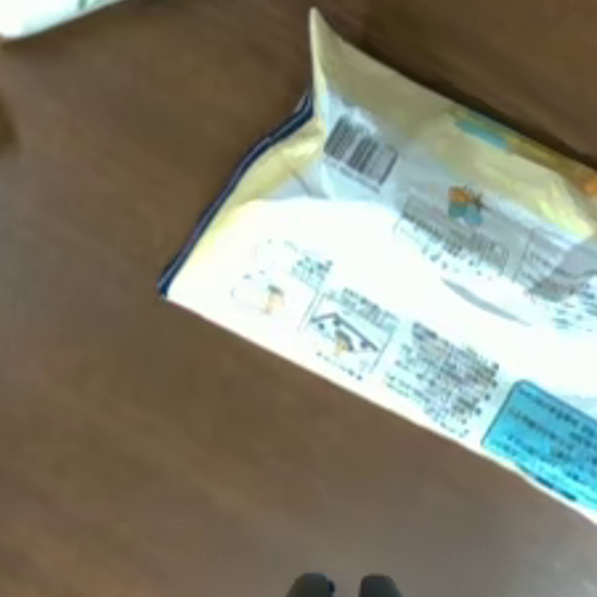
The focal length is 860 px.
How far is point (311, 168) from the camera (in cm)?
30.9
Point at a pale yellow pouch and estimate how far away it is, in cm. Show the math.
Pixel: (415, 253)
Opposite edges: (418, 423), (566, 159)
Span in pixels = sqrt((566 - 418)^2 + (423 - 159)^2) = 303 px
Actual span: about 11.4 cm
Depth = focal length * actual span / span in pixels = 860 * 11.4 / 303 = 32.4 cm
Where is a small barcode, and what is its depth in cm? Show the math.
Pixel: (362, 152)
Opposite edges: (333, 132), (388, 169)
Span in pixels = sqrt((388 - 333)^2 + (169 - 132)^2) = 66 px
Actual span: about 2.3 cm
Depth = focal length * actual span / span in pixels = 860 * 2.3 / 66 = 30.0 cm
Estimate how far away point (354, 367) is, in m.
0.332
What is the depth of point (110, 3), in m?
0.344
